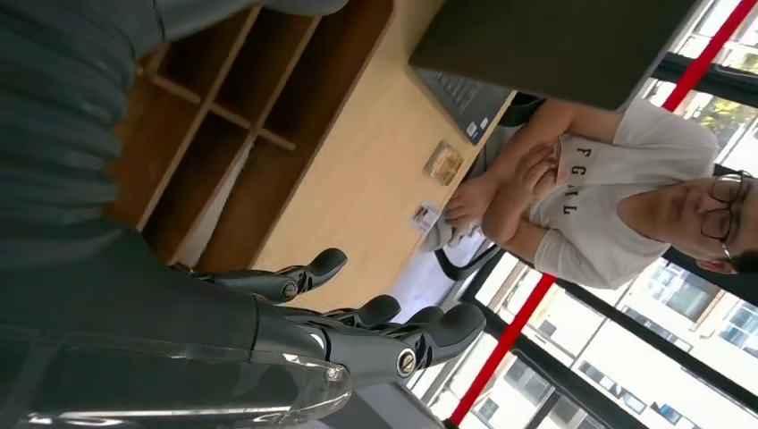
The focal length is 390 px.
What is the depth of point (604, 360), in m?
3.216
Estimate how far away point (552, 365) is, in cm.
325.3
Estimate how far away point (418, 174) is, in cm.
58.2
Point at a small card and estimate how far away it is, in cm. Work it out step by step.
Position in the image: (427, 214)
Endpoints: (416, 229), (433, 204)
Apparent size = √((433 - 416)² + (229 - 204)²) = 30 px
Actual size ≈ 5.3 cm
Distance = focal length × actual size / apparent size = 390 × 5.3 / 30 = 68.9 cm
